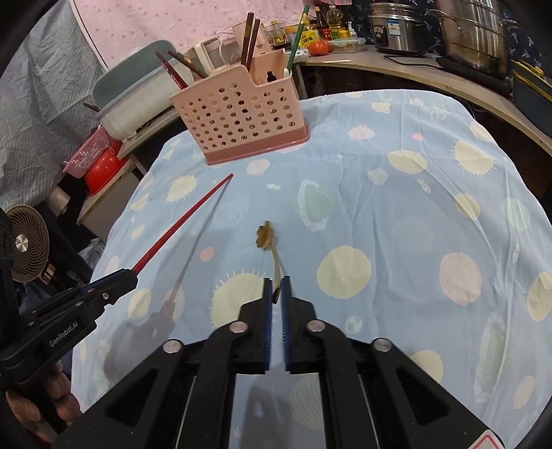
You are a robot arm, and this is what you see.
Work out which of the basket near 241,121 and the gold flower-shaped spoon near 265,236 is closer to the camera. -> The gold flower-shaped spoon.
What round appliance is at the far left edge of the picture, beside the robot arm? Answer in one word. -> Fan
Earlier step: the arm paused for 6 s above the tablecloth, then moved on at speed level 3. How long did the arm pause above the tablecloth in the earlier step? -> 6 s
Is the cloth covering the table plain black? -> No, it's pale blue with spots.
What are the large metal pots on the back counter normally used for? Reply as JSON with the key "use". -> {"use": "cooking food"}
